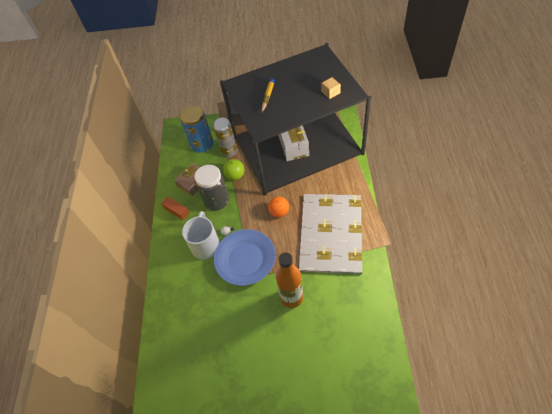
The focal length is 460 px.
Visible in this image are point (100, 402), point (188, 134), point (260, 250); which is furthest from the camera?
point (188, 134)

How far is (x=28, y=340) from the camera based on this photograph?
205.8 cm

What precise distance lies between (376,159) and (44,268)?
1.757 meters

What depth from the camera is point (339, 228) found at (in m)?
1.285

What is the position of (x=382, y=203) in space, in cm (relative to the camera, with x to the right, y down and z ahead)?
(53.2, -1.9, 227.3)

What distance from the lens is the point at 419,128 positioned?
250.8 centimetres

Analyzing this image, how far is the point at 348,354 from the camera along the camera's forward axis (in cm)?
111.2

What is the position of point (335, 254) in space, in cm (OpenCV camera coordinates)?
(16.1, 12.8, 124.3)

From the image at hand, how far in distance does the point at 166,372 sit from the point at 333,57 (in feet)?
3.176

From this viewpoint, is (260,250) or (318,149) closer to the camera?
(260,250)

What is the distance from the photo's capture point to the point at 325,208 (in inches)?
52.15

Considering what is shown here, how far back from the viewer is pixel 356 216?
1300 millimetres

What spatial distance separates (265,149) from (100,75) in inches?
20.50

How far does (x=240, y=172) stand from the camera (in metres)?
1.387

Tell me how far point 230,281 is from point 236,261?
67 mm

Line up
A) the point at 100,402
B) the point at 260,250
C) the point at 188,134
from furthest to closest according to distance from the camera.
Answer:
1. the point at 188,134
2. the point at 260,250
3. the point at 100,402

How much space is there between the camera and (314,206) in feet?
4.367

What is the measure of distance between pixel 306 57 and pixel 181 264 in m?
0.697

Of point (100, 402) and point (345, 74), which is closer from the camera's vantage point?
point (100, 402)

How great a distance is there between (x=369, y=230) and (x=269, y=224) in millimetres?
286

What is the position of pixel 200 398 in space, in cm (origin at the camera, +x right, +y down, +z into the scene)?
(-17.8, 45.3, 108.9)

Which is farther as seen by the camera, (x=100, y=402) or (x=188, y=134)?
(x=188, y=134)

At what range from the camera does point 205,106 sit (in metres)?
2.746
